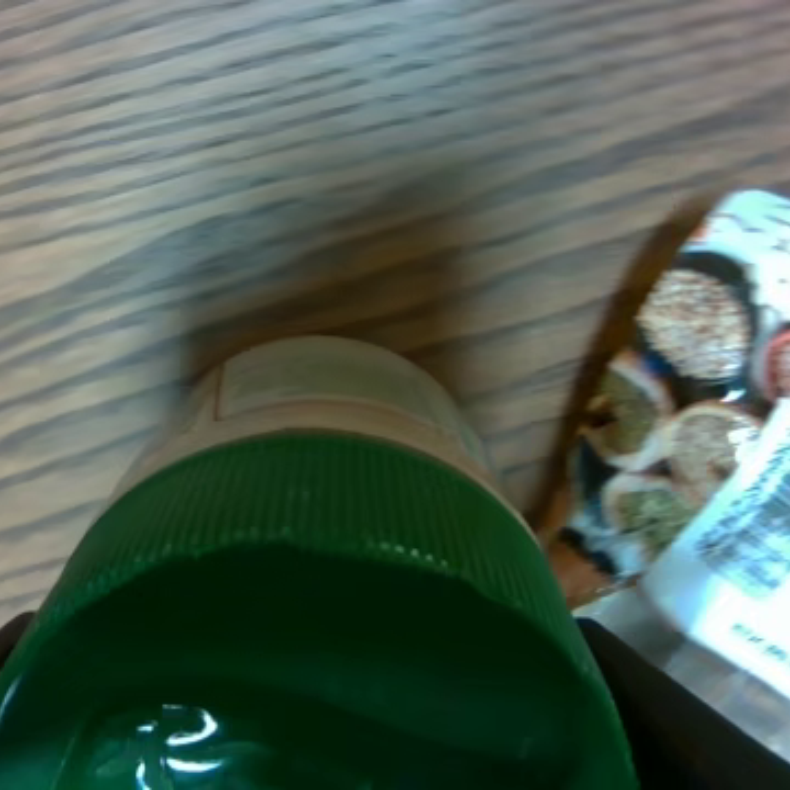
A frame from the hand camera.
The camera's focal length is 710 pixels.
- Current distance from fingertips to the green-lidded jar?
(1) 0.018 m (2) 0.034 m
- 2
